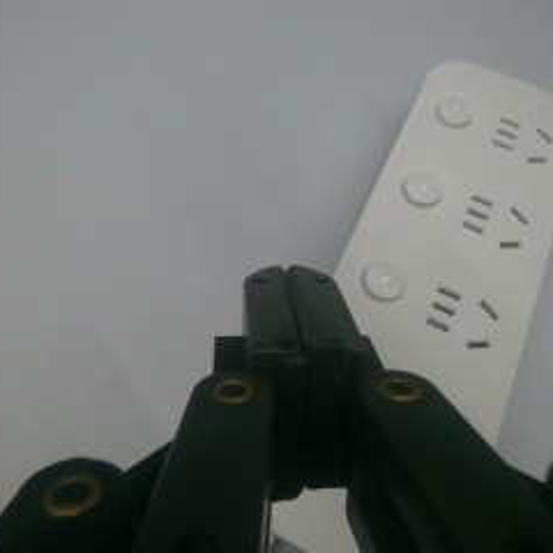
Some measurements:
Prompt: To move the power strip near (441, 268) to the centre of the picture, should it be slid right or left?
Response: left

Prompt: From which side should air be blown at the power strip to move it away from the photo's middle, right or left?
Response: left

